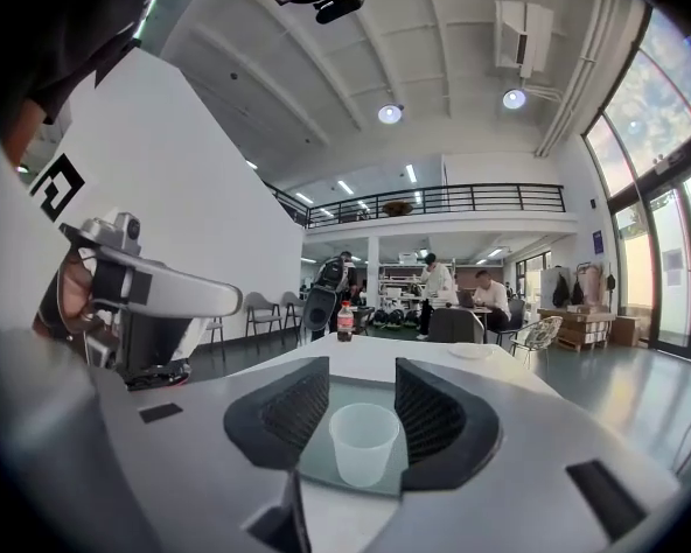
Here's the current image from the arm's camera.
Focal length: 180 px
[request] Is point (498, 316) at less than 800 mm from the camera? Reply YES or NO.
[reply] NO
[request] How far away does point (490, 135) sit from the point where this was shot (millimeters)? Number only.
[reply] 3020
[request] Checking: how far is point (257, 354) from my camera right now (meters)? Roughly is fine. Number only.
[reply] 1.97
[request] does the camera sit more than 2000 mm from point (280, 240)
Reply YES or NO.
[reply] YES
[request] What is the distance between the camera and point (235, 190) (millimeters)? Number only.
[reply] 2121
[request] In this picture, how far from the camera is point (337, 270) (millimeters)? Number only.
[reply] 1791
